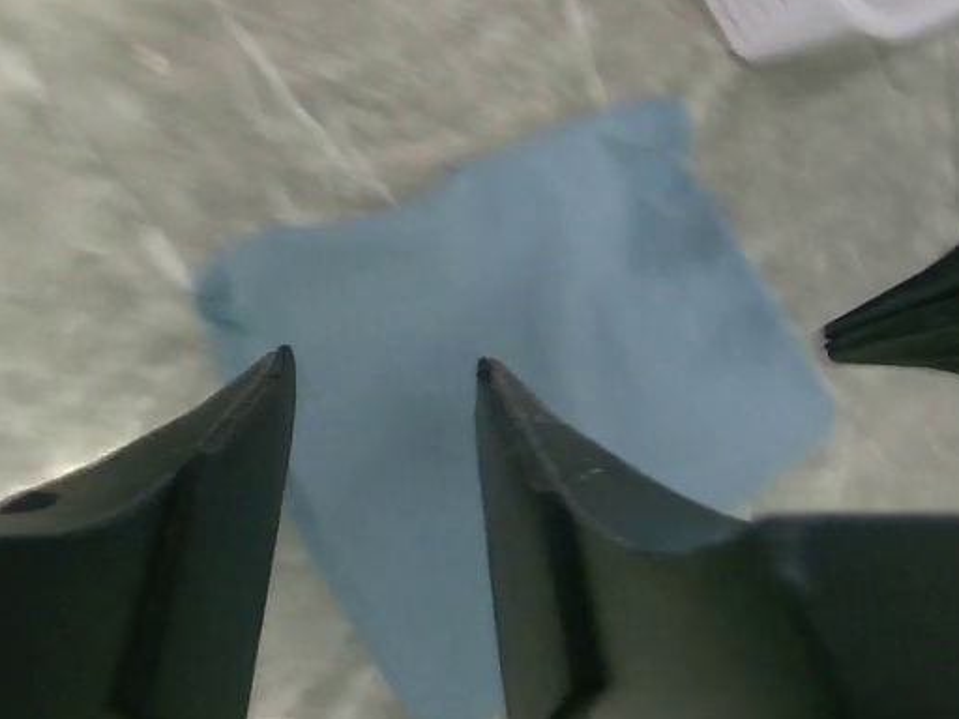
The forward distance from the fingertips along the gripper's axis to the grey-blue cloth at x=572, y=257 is 0.18 m.
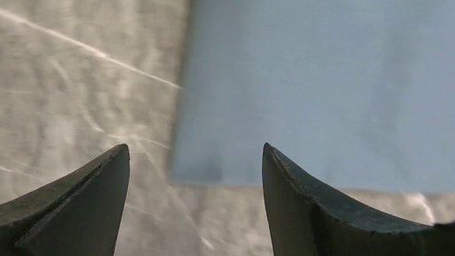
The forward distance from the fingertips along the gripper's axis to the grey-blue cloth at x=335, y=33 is 0.10 m.
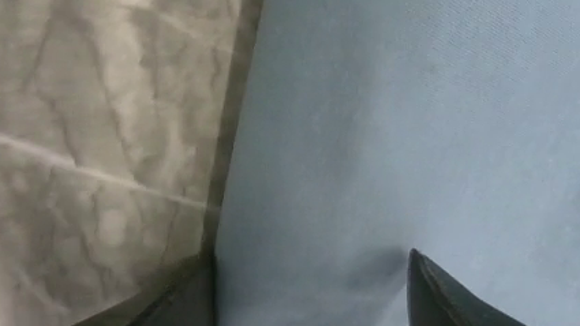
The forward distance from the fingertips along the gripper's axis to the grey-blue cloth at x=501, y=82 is 0.05 m.
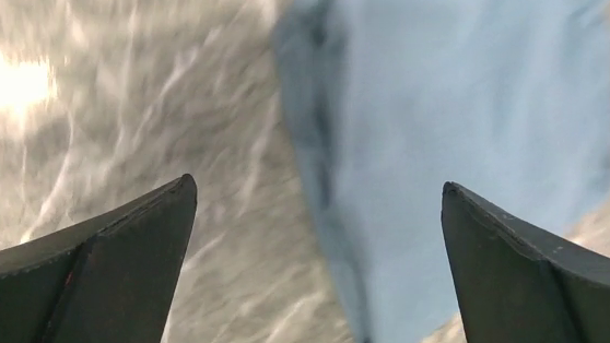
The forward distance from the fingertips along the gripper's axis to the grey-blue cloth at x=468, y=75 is 0.13 m.
